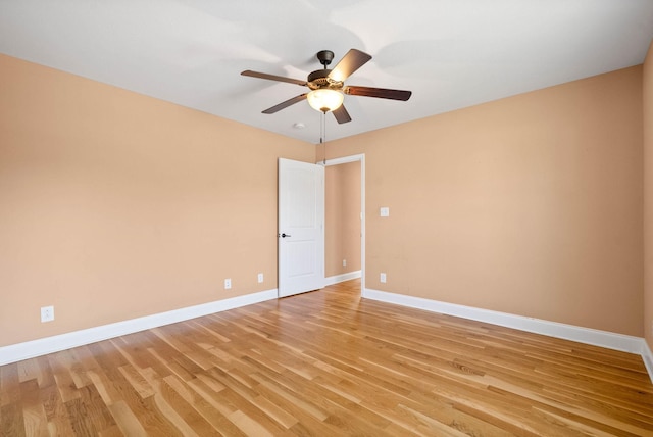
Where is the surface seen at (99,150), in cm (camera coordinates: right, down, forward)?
(-228, -68, 293)

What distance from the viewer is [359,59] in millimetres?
1902

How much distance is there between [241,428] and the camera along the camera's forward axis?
1675 millimetres

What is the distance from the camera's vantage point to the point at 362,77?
9.05ft

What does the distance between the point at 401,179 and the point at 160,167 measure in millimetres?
3088

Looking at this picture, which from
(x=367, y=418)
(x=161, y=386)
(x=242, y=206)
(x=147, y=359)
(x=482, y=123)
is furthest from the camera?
(x=242, y=206)

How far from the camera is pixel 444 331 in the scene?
123 inches

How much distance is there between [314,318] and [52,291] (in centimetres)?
257

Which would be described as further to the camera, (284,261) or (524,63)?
(284,261)

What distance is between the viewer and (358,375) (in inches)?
88.0

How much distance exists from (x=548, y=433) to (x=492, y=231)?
85.4 inches

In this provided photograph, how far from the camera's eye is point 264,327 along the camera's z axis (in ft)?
10.7

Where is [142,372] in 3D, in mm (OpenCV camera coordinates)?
(-1445, 1205, 2295)

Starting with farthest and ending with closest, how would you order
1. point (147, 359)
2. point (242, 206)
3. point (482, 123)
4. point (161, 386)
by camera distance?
point (242, 206)
point (482, 123)
point (147, 359)
point (161, 386)

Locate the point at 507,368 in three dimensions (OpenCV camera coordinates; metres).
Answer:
(1.45, 1.19, 2.34)

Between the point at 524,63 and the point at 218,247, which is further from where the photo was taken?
the point at 218,247

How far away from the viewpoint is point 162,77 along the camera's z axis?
110 inches

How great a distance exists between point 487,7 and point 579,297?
2730 millimetres

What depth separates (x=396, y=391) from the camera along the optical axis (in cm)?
202

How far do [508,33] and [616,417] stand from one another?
8.53ft

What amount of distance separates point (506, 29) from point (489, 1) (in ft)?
1.21

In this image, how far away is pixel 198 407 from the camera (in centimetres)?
185

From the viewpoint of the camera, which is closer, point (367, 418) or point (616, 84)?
point (367, 418)
